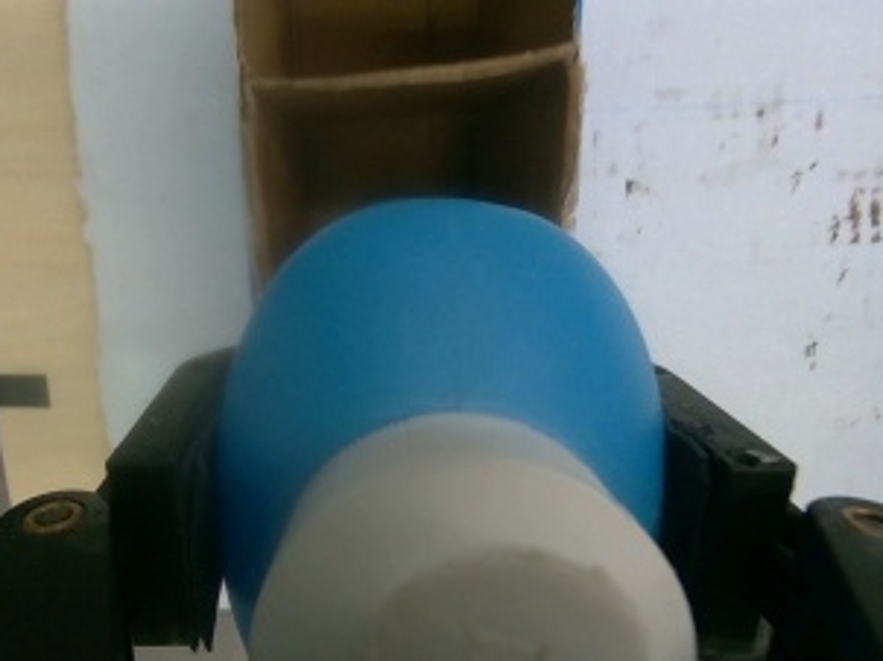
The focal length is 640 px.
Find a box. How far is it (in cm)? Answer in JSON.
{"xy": [413, 83], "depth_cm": 18.6}
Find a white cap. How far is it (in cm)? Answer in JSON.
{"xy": [469, 583], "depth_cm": 5.0}
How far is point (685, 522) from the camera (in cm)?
7.8
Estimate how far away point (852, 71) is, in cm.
33.1
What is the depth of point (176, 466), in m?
0.071
